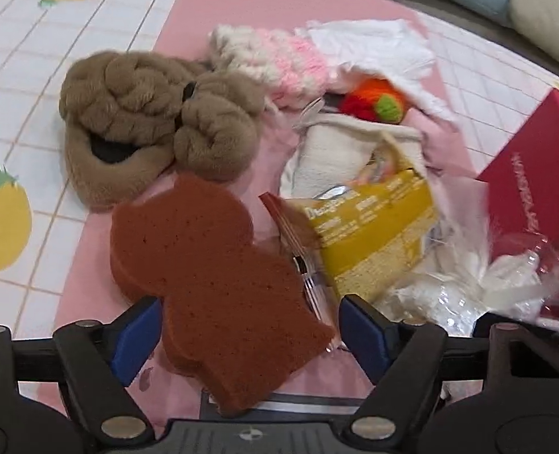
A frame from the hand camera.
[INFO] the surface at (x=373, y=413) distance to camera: 67 mm
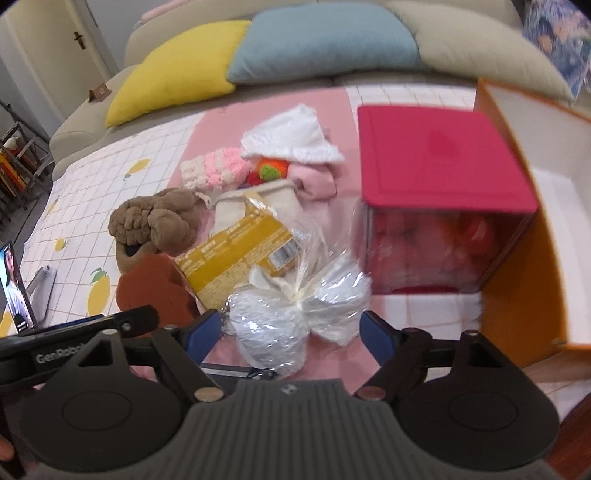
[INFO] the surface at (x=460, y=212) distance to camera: 142 mm
